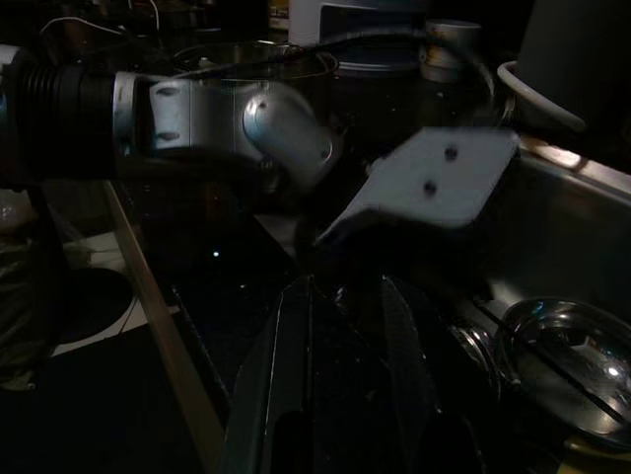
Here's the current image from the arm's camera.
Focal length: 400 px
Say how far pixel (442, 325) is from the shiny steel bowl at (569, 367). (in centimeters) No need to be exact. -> Straight line: 43 cm.
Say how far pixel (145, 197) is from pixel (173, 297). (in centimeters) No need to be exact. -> Straight line: 11 cm.
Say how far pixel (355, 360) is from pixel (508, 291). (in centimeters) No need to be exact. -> Straight line: 42 cm.
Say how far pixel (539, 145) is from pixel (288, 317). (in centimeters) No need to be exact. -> Straight line: 51 cm.
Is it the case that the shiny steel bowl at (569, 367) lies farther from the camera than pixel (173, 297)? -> Yep
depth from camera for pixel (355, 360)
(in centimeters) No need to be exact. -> Around 18 cm.
